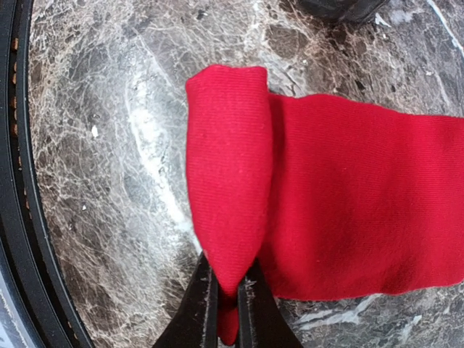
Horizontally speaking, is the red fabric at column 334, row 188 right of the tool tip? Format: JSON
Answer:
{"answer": true}
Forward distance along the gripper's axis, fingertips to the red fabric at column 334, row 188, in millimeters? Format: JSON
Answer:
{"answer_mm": 16}
